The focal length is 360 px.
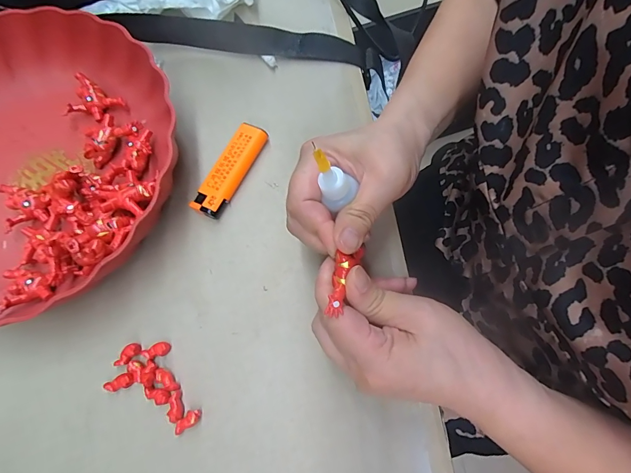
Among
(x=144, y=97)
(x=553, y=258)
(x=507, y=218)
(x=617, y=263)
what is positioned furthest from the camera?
(x=144, y=97)

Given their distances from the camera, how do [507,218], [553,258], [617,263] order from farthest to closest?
[507,218]
[553,258]
[617,263]

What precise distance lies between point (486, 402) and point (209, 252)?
0.207 meters

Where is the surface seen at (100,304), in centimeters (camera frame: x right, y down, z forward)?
(-15.0, 4.8, 26.9)

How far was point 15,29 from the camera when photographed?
31.5cm

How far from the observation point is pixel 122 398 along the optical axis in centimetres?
25.1

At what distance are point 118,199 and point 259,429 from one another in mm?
181

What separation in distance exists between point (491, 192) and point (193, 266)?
0.218m

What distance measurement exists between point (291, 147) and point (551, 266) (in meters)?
0.208

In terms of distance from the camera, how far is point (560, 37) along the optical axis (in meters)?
0.189

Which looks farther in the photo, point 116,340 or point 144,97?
point 144,97

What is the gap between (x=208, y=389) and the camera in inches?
9.71

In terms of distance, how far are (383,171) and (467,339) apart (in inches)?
4.17

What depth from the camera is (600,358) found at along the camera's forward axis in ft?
0.576

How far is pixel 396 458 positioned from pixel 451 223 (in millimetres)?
233

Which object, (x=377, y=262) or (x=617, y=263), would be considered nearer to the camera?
(x=617, y=263)

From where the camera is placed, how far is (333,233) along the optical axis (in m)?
0.209

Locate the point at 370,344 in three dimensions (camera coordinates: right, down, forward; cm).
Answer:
(2.9, 5.6, 18.6)

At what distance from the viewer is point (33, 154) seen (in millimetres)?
340

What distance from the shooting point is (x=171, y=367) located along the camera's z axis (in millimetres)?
255

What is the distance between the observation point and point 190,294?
26.8 centimetres

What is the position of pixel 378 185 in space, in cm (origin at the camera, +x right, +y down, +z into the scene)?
(3.8, -3.0, 20.9)

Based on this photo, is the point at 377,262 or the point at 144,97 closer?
the point at 377,262
